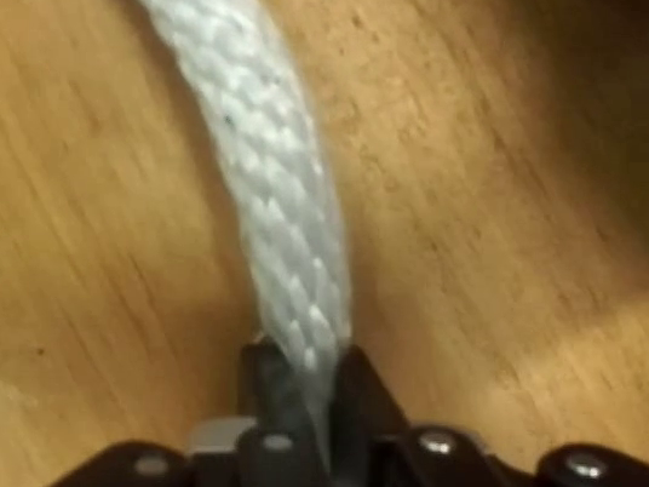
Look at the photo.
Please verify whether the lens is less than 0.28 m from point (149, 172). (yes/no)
Yes.

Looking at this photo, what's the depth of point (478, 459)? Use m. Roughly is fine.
~0.13 m.

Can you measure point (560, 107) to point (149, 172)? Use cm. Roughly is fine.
~8 cm.

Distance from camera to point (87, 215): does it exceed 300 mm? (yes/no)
No.

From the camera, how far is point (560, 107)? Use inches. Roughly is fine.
~7 in.

